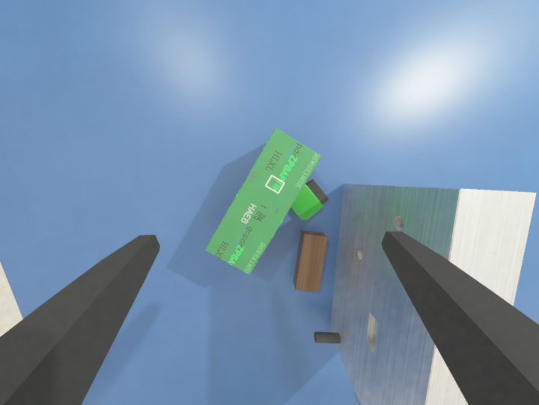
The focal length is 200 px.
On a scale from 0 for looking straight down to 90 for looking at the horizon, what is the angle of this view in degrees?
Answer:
7
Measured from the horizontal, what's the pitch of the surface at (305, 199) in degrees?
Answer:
0
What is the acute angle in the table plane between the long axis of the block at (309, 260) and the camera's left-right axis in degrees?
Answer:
82
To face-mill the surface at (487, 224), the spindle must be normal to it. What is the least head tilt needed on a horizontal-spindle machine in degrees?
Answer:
90
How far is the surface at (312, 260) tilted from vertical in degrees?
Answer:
90
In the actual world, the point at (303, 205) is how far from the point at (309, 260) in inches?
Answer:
3
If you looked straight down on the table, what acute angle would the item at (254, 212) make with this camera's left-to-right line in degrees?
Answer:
59
